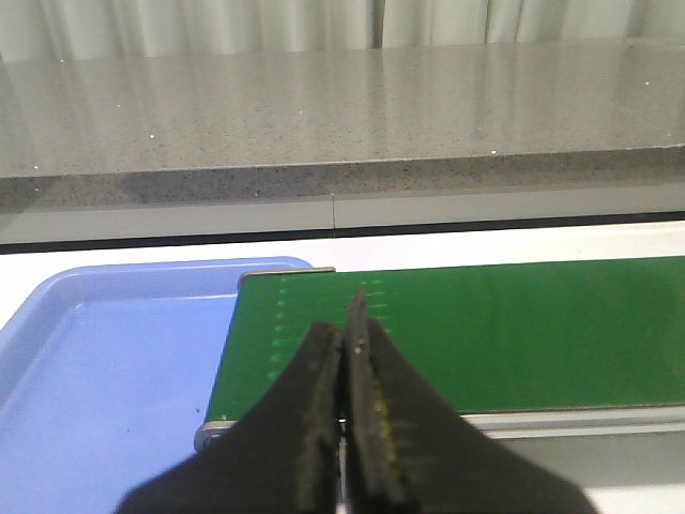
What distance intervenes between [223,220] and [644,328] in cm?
42.5

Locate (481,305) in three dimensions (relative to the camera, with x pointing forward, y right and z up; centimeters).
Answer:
(38.8, 10.2, -5.4)

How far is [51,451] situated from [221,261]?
8.26 inches

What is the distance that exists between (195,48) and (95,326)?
74.0cm

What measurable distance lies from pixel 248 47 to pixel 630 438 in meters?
0.976

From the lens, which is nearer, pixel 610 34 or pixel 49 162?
pixel 49 162

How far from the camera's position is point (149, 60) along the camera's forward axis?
106.1cm

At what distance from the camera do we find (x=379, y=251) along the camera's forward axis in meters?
0.585

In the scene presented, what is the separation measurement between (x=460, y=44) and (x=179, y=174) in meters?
0.739

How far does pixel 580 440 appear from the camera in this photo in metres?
0.317

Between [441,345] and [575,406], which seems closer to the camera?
[575,406]

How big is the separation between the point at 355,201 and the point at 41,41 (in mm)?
829

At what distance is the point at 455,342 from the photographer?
356 mm

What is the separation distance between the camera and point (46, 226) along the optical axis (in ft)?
1.956

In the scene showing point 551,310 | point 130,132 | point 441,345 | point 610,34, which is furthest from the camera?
point 610,34

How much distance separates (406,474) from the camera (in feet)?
0.200

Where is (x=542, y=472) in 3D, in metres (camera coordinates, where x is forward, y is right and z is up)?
(0.062, 0.023, -0.028)

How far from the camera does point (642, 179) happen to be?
579 mm

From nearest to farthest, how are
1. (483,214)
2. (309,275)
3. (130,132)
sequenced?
(309,275), (483,214), (130,132)

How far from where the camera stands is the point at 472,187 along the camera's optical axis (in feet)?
1.918

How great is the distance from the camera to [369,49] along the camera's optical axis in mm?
1076

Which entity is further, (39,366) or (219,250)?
(219,250)

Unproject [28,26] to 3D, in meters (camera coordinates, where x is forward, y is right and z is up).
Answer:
(1.015, -0.605, 0.397)
